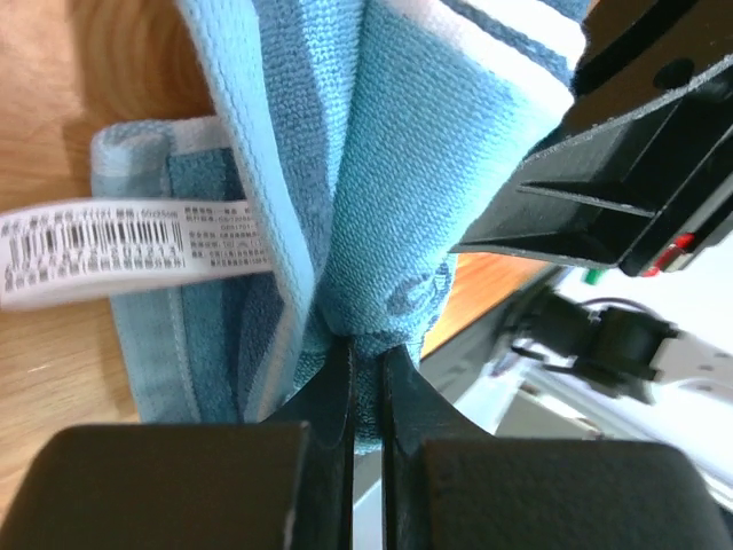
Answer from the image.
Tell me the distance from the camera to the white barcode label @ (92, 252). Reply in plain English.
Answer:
The depth of the white barcode label @ (92, 252) is 8.1 cm.
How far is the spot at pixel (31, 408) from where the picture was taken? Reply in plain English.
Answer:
The spot at pixel (31, 408) sits 9.4 cm from the camera.
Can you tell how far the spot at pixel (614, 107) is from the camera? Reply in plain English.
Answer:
From the look of it, the spot at pixel (614, 107) is 11.8 cm from the camera.
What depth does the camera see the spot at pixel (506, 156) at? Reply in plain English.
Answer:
The picture puts the spot at pixel (506, 156) at a depth of 9.2 cm.
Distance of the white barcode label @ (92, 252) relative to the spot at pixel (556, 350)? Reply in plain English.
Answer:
Going straight from the spot at pixel (556, 350) to the white barcode label @ (92, 252) covers 48.8 cm.
